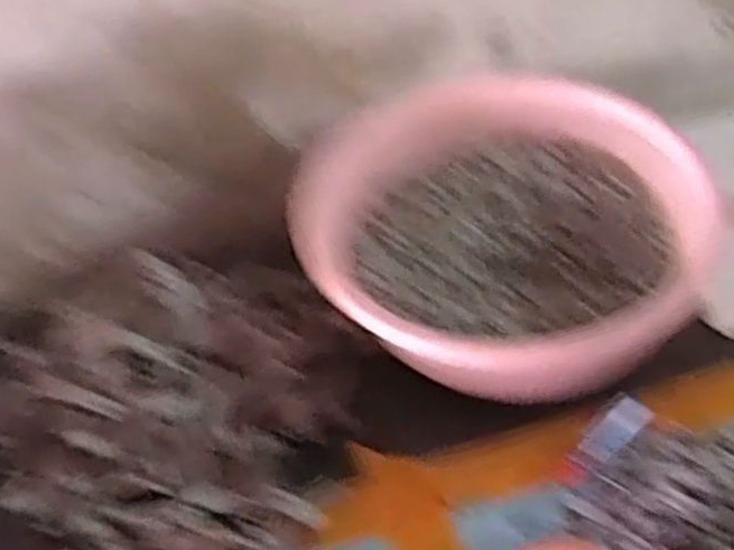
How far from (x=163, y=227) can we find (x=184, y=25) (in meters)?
0.164

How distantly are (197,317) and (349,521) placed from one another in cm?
16.2

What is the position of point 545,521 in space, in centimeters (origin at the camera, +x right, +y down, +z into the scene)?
(10.8, 15.0, 50.1)

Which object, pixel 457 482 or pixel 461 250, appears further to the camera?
pixel 461 250

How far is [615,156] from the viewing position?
2.057ft

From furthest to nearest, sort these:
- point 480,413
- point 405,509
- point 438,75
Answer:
point 438,75, point 480,413, point 405,509

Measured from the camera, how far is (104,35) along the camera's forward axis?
600 millimetres

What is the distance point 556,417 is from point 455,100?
25.4 cm

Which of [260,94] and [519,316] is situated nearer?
[519,316]

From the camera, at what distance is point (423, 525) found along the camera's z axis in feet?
1.710

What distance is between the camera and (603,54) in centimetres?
66.2

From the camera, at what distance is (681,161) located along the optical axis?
58.4 centimetres

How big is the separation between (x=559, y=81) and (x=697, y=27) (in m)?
0.124

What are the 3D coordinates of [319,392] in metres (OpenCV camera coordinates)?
(-0.029, 0.079, 0.579)

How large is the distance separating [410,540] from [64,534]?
0.203 metres

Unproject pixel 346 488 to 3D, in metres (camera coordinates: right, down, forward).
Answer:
(-0.012, 0.136, 0.544)

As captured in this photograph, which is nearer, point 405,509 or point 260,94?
point 405,509

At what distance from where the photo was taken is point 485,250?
614mm

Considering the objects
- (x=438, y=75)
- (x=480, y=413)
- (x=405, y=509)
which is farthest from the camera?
(x=438, y=75)

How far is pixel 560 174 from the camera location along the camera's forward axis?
638 millimetres

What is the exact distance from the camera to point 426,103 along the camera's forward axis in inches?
25.74

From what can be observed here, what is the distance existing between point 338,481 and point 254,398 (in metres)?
0.075

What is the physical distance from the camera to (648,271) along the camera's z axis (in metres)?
0.581
